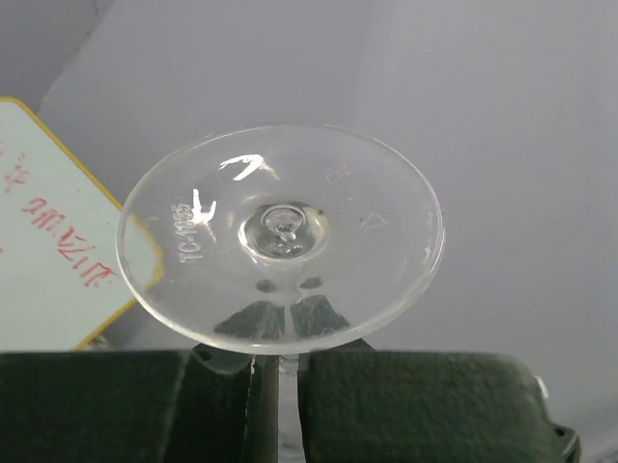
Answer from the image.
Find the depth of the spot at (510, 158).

About 501 mm from the camera.

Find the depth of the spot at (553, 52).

About 467 mm from the camera.

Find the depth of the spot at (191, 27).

About 584 mm from the camera.

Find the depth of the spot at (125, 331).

About 710 mm from the camera.

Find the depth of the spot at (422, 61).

About 507 mm from the camera.

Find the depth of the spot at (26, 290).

About 493 mm from the camera.

